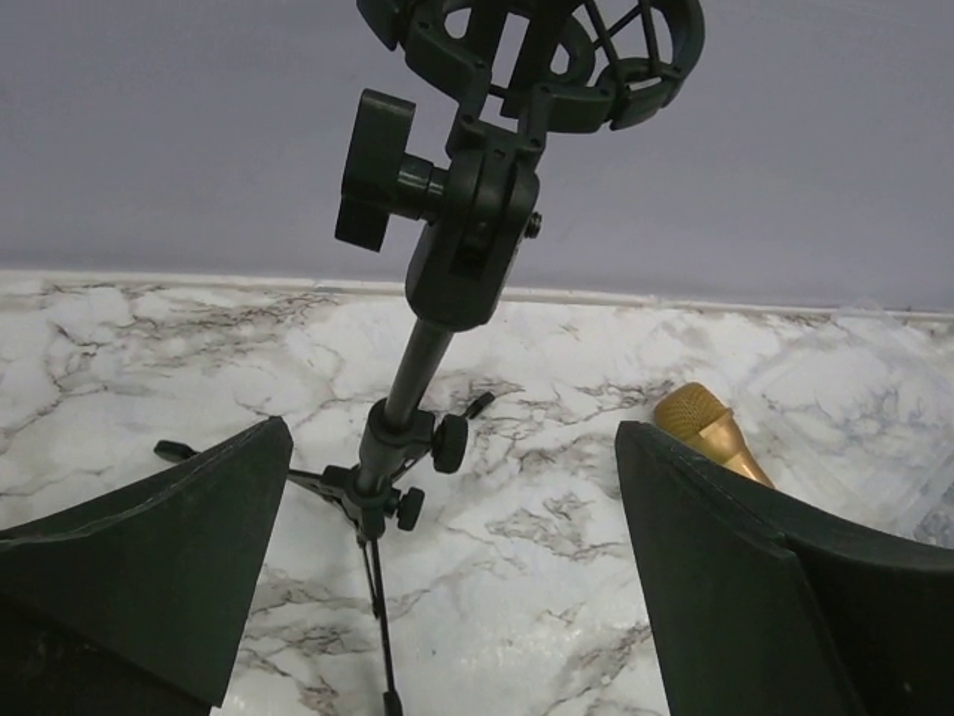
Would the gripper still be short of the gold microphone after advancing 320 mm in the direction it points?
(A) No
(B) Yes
(A)
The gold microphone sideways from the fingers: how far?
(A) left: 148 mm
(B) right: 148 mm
(B)
